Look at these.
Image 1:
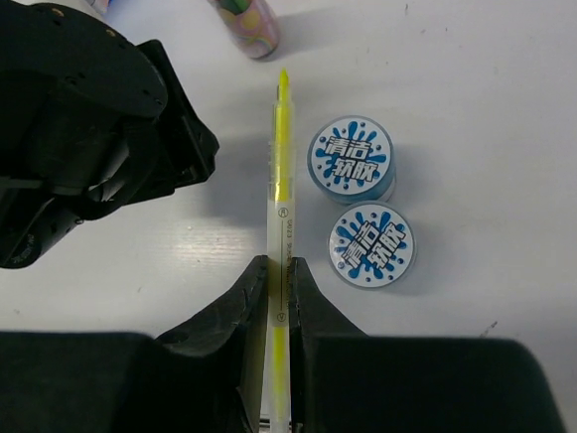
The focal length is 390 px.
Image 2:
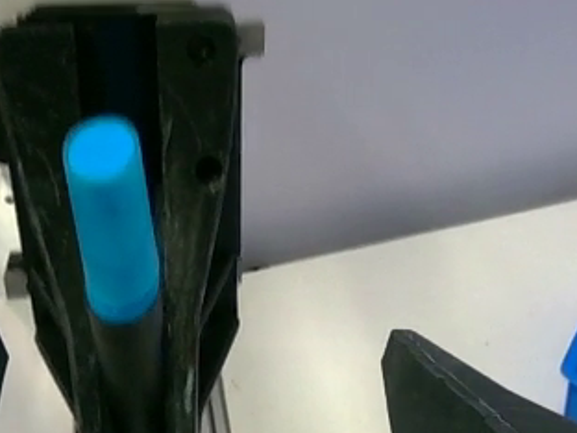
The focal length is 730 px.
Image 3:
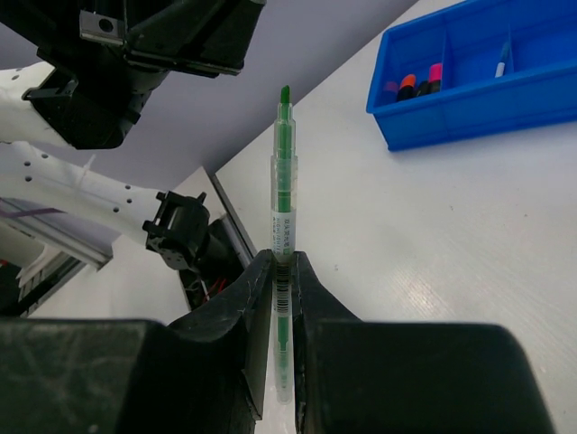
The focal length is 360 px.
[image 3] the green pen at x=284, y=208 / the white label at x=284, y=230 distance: 9 mm
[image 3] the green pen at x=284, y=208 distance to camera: 133 mm
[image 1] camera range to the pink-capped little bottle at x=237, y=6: 322 mm
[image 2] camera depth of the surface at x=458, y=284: 752 mm
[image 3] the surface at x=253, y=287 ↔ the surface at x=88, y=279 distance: 802 mm
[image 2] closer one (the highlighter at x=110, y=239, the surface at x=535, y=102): The highlighter at x=110, y=239
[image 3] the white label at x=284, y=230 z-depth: 136 mm
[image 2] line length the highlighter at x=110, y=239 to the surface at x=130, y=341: 27 mm
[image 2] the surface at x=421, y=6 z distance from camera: 725 mm
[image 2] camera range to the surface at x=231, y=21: 196 mm
